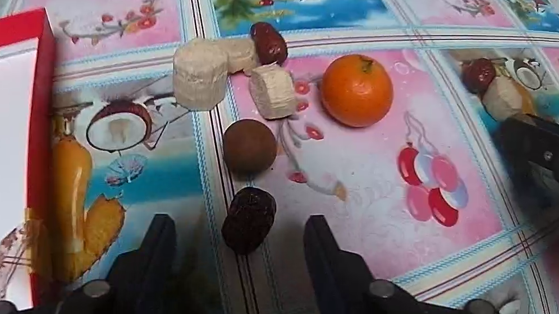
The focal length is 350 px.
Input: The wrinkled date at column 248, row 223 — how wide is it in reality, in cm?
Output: It's about 1.7 centimetres across.
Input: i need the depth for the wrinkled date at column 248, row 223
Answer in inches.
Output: It's roughly 4.9 inches from the lens.
